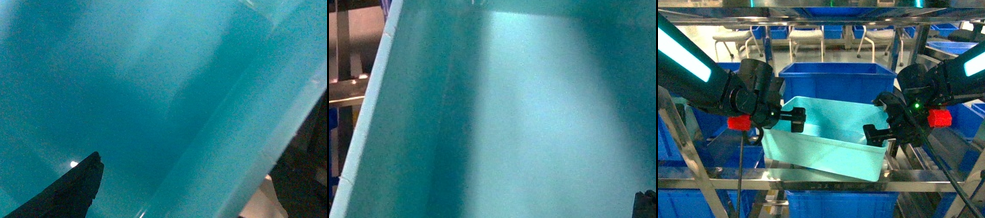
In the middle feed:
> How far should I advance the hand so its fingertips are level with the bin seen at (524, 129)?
Roughly 10.6 centimeters.
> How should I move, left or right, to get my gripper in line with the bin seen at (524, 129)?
Right.
